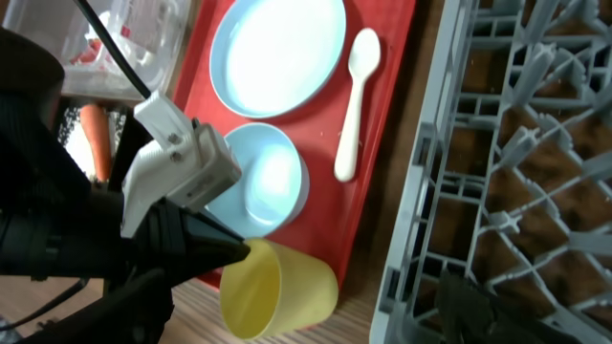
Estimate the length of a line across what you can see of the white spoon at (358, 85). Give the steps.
Physical size ≈ 15.8 cm
Edge pixels: (337, 178), (371, 29)
Size in pixels = √((371 - 337)² + (178 - 29)²) = 153 px
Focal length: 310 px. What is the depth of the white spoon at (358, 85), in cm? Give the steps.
Depth = focal length · physical size / size in pixels = 310 · 15.8 / 153 = 32.0 cm
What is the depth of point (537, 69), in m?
0.20
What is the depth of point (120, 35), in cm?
38.6
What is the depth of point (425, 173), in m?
0.21
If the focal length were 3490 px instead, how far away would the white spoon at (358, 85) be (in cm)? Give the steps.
Depth = focal length · physical size / size in pixels = 3490 · 15.8 / 153 = 360.4 cm
